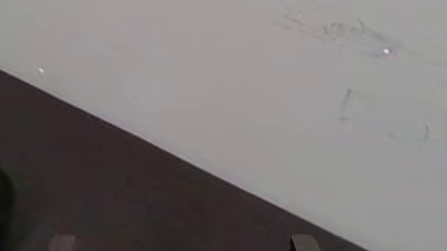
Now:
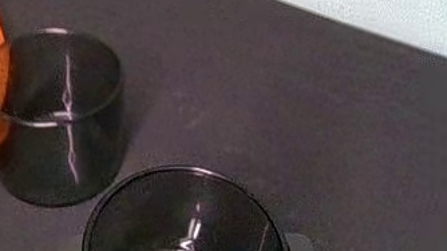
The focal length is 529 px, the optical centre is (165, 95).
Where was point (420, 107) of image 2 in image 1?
[261, 250]
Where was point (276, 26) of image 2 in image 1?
[151, 167]
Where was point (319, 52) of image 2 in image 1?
[184, 194]
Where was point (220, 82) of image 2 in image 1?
[97, 212]
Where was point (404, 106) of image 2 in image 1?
[248, 247]
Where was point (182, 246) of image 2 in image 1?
out of view
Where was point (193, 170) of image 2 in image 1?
out of view
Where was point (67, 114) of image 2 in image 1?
out of view
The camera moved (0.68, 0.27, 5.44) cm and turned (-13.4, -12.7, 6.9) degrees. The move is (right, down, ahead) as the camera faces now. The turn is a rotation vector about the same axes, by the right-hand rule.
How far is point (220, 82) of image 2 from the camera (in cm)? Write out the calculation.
Same point in image 1: (97, 212)
Lens distortion: small
With the camera's turn undone = (97, 212) rotated by (13.4, 12.7, -6.9) degrees = (222, 86)
Shift in y = 86 − 82 = 4 px, too small to triangulate
Depth ≈ 32.5 cm
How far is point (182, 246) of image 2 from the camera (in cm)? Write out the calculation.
Same point in image 1: out of view, so can't triangulate
Depth ≈ 20.4 cm
